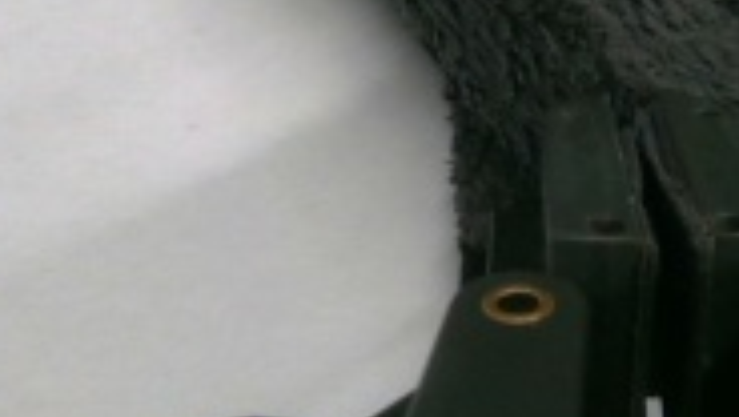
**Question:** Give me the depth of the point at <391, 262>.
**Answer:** I'd estimate 11.9 cm.

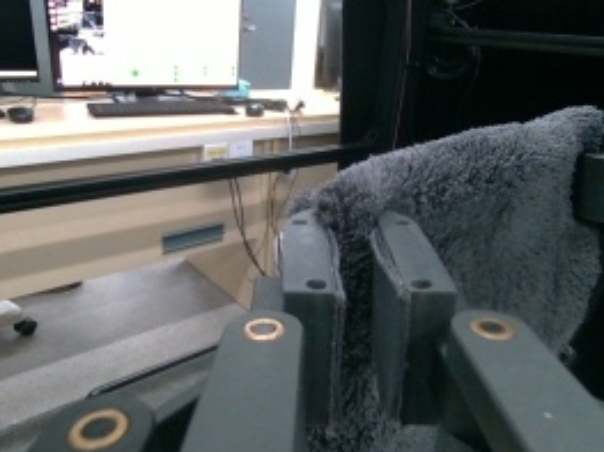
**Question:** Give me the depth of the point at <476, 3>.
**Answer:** I'd estimate 131.1 cm.

